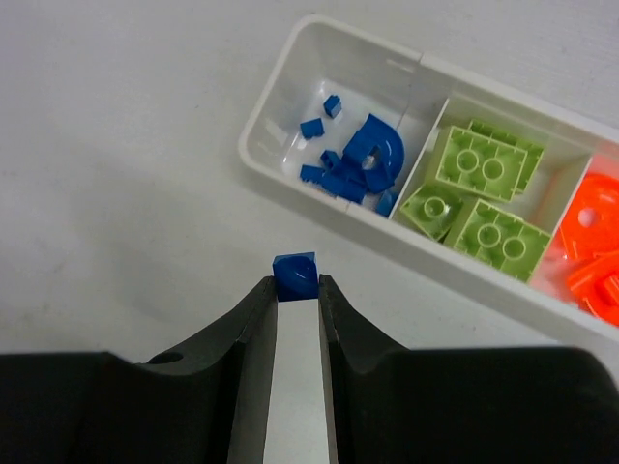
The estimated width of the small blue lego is 16 millimetres.
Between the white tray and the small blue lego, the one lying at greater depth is the white tray.
